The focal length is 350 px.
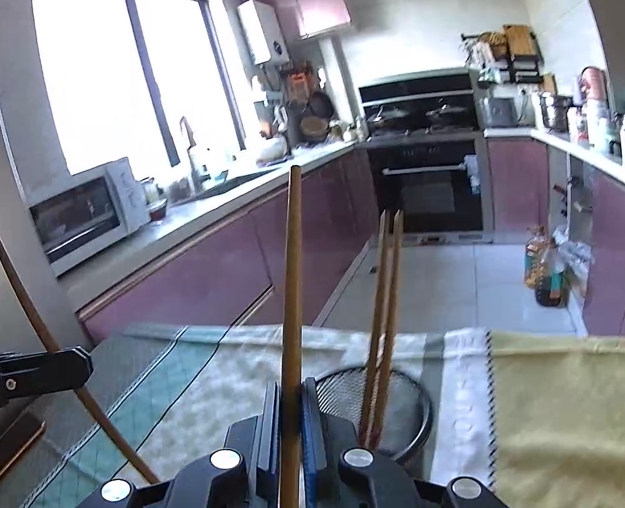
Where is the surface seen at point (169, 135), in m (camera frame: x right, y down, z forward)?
(-0.754, -0.667, 1.726)

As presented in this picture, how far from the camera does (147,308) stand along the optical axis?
77.6cm

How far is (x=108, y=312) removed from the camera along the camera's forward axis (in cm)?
67.0

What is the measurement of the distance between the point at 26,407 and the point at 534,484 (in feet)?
2.16

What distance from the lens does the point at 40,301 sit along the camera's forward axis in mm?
460

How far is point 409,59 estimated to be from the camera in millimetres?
2368

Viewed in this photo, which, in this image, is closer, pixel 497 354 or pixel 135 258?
pixel 497 354

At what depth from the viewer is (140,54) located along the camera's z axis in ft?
5.00

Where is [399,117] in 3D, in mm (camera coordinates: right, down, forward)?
(610, -970, 2289)

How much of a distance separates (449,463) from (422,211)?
226.5cm

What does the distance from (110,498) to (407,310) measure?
70.07 inches

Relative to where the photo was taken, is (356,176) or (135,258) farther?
(356,176)

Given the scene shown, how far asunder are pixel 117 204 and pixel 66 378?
93.2cm

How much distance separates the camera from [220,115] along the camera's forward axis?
2196 millimetres

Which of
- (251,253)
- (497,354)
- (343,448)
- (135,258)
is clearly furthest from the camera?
(251,253)

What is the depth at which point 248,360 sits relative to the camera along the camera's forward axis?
0.40 meters

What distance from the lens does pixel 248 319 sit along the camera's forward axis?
45.48 inches
